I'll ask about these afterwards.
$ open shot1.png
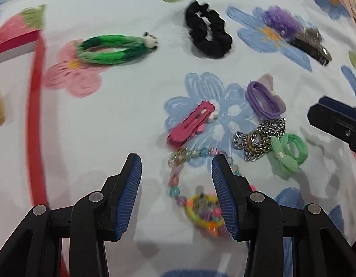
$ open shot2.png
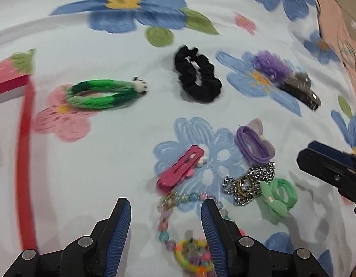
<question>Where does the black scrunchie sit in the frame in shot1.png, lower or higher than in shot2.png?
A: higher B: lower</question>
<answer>A</answer>
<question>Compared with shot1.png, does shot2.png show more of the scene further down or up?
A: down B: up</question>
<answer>B</answer>
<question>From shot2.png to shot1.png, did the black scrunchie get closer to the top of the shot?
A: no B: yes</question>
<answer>B</answer>
